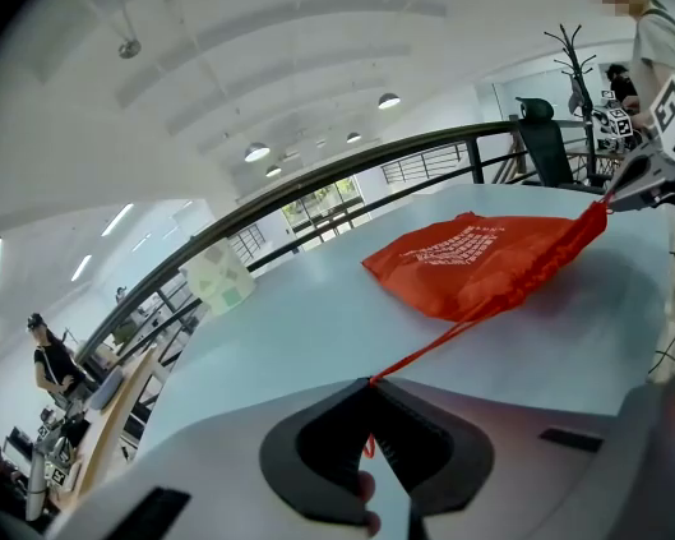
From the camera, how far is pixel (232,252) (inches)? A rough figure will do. 22 in
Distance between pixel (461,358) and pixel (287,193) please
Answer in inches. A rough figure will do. 30 in
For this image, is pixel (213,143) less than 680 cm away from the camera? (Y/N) Y
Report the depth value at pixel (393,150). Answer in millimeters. 731 mm
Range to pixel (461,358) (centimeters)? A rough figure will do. 15 cm
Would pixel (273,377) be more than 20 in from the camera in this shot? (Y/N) N
